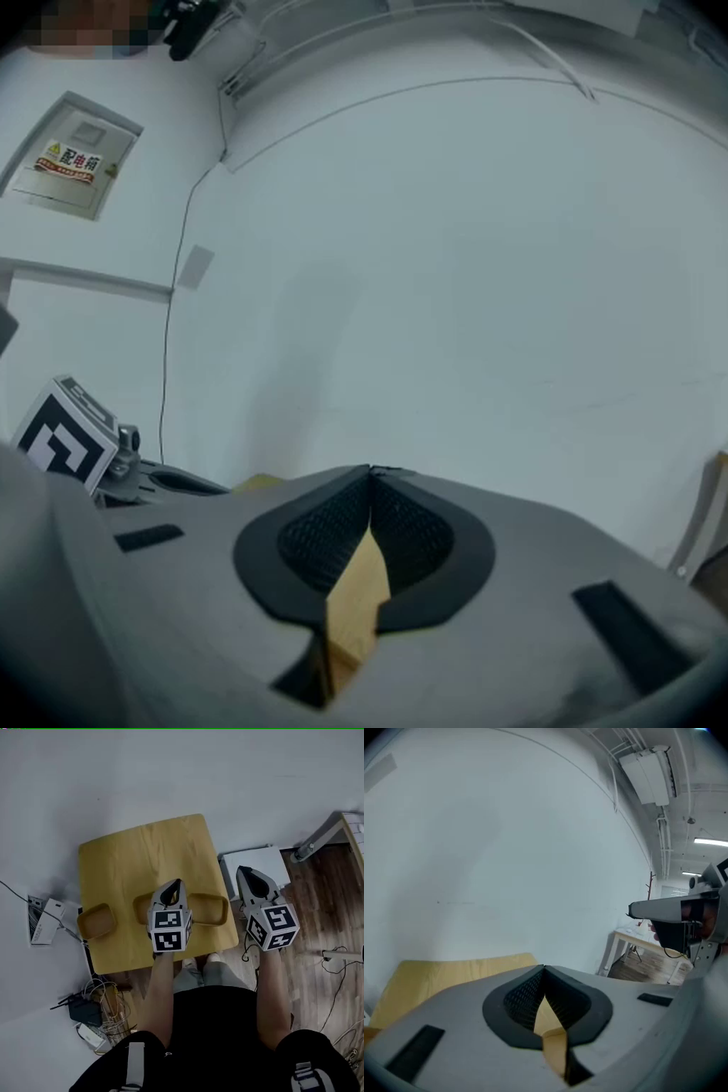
the white wall at (482, 284) further than 22 in from cam
Return a boolean.
False

What's the distance from my viewpoint to the surface at (212, 303), in inches? Number only.
29.6

Distance of the surface at (549, 460) from the lens, in inches? Number only.
14.1

Verify: the surface at (262, 184) has smaller depth from the camera than the surface at (184, 416). Return a boolean.
True

Depth of the surface at (236, 197) from the viewer, in inches? Number only.
29.0

How far is the surface at (262, 313) from me, looking through this camera, in inches? Number only.
25.2

